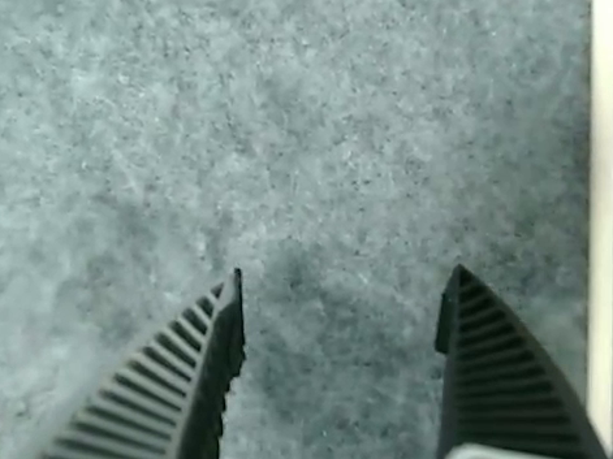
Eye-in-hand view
**Please tell me the depth of the single chopstick at [603, 169] as seen from the camera. Answer in a sentence.**
The distance between the lens and the single chopstick at [603, 169] is 142 mm.

**Please tell me the depth of the surface at [536, 13] as seen from the camera. Answer in a sentence.**
The distance between the lens and the surface at [536, 13] is 141 mm.

**Please tell me the depth of the surface at [331, 356] as seen from the camera. Answer in a sentence.**
The distance between the lens and the surface at [331, 356] is 135 mm.

**Please tell me the depth of the surface at [294, 301] as seen from the camera. Answer in a sentence.**
The distance between the lens and the surface at [294, 301] is 135 mm.

